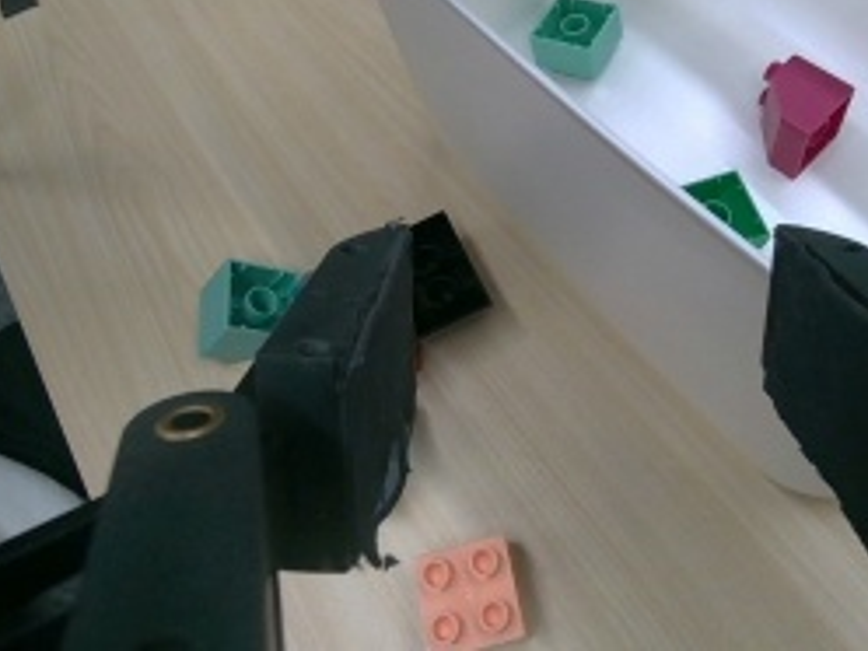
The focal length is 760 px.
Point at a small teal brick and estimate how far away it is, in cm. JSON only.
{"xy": [250, 292], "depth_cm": 30.6}
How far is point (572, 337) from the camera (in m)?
0.30
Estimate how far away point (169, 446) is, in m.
0.07
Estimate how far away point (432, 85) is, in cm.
28.4
